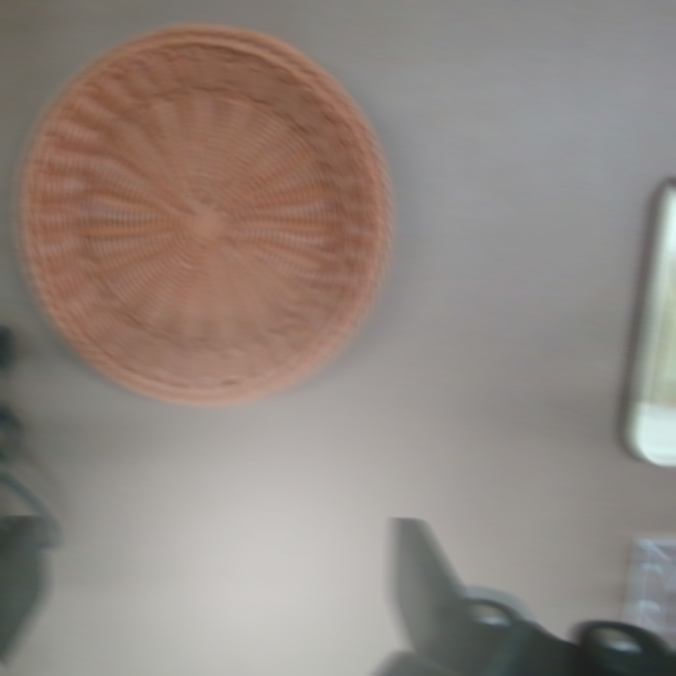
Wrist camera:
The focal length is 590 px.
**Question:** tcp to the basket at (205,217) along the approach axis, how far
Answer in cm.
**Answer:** 36 centimeters.

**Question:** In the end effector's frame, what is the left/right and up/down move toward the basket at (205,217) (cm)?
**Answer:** Left 4 centimeters, then up 10 centimeters.

